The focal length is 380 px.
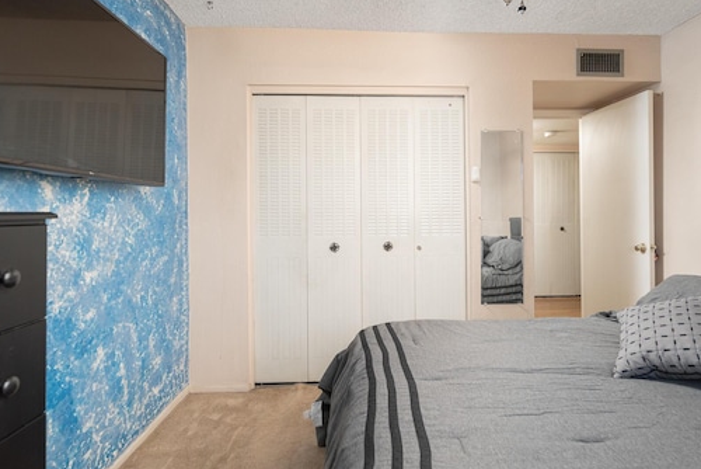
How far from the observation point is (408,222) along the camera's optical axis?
2856mm

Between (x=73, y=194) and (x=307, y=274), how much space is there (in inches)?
61.2

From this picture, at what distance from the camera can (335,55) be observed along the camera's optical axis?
271 centimetres

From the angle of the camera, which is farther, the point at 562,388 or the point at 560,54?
the point at 560,54

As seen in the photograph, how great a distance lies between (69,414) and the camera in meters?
1.66

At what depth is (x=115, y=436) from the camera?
1.98m

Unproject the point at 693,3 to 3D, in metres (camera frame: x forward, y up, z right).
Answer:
(2.23, 1.47, 2.18)

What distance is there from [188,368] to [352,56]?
2505mm

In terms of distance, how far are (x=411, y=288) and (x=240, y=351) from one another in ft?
4.29

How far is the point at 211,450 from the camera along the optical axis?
6.96ft

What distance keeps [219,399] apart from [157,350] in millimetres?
598

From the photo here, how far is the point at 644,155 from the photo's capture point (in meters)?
2.66

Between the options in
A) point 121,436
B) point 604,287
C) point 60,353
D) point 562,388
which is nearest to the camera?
point 562,388

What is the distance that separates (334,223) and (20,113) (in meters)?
1.89

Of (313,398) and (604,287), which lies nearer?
(313,398)

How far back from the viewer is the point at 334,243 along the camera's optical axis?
286 cm

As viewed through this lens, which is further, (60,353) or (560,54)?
(560,54)

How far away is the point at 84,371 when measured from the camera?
1.73 meters

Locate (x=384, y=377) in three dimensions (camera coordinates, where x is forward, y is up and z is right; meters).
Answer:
(1.39, -0.50, 0.13)

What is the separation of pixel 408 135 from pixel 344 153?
1.65ft

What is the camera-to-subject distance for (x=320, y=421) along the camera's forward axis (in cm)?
198

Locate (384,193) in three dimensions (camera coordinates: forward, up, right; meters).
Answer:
(2.84, 0.32, 0.26)

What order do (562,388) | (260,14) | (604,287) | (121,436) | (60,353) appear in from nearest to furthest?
(562,388) < (60,353) < (121,436) < (260,14) < (604,287)
